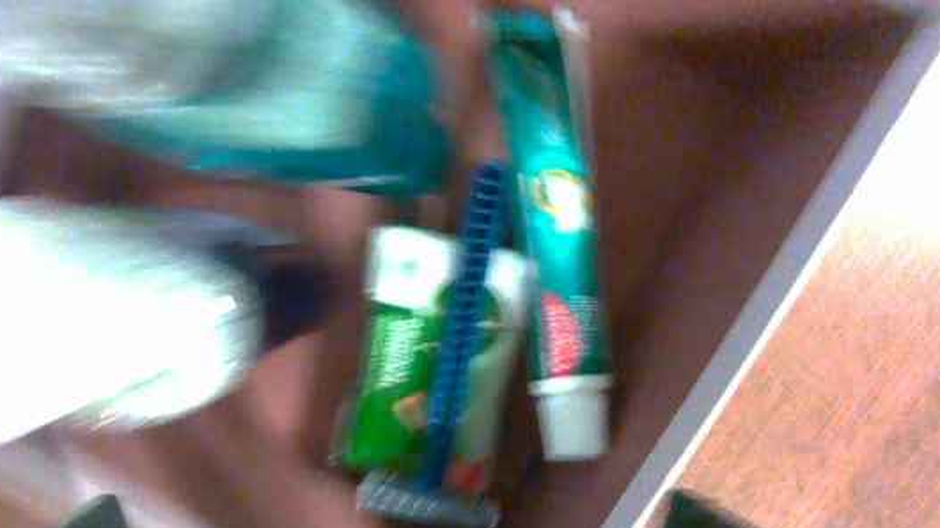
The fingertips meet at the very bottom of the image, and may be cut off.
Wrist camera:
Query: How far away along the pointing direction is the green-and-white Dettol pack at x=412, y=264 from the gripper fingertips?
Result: around 10.8 cm
